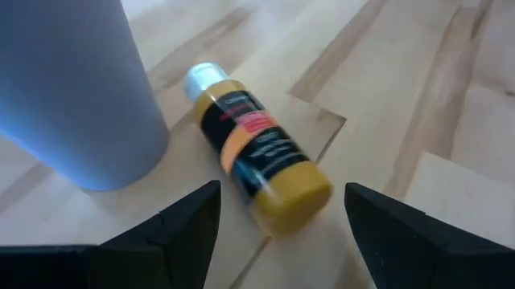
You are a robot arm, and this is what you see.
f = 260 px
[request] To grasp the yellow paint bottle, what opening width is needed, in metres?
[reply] 0.032 m
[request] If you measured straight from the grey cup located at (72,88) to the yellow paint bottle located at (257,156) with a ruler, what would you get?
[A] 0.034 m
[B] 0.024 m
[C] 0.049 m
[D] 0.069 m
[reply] [D] 0.069 m
